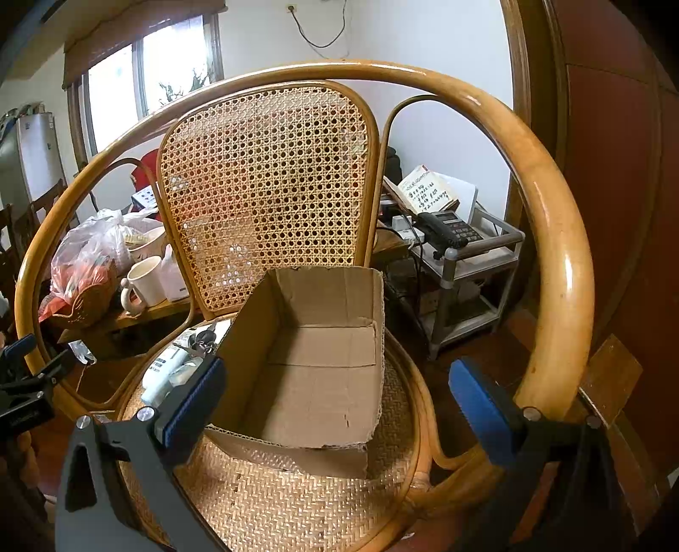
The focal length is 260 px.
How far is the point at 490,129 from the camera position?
0.18m

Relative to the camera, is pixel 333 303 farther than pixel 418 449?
Yes

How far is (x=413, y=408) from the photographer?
0.27 metres

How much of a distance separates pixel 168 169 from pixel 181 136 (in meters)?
0.06

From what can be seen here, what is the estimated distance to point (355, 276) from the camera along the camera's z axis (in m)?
0.34

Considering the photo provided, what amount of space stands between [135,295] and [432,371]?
920mm

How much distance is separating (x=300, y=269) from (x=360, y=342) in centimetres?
13.1

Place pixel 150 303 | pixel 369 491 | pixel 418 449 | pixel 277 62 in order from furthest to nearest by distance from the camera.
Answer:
pixel 277 62, pixel 150 303, pixel 418 449, pixel 369 491

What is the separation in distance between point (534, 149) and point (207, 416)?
259 mm

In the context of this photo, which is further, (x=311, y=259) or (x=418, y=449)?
(x=311, y=259)

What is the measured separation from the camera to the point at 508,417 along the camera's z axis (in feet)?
0.21

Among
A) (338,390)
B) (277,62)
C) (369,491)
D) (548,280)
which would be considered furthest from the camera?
(277,62)

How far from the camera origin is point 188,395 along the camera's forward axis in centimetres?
7.5

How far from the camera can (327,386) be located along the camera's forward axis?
1.012ft

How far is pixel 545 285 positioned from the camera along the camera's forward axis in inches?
4.79

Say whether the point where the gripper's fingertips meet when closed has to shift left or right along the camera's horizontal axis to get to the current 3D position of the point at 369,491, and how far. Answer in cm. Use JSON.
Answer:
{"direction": "right", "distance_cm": 3.0}

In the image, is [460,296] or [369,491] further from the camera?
[460,296]

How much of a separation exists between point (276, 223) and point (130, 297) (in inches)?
18.42

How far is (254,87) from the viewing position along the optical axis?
32.5 centimetres

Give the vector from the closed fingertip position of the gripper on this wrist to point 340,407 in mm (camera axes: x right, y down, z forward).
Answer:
(2, 109, 152)

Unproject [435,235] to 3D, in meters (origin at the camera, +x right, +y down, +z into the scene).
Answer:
(0.281, -0.135, 0.706)

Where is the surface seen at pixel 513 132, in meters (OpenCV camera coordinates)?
(0.147, -0.125, 0.155)

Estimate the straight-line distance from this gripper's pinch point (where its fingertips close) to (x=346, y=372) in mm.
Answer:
210

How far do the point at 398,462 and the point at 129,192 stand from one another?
252.0 cm

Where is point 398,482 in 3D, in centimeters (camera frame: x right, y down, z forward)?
(6.1, 19.9, 19.8)

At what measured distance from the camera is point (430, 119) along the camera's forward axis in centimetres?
97.0

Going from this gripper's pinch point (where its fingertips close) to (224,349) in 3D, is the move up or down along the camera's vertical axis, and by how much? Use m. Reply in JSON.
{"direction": "down", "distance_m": 0.035}
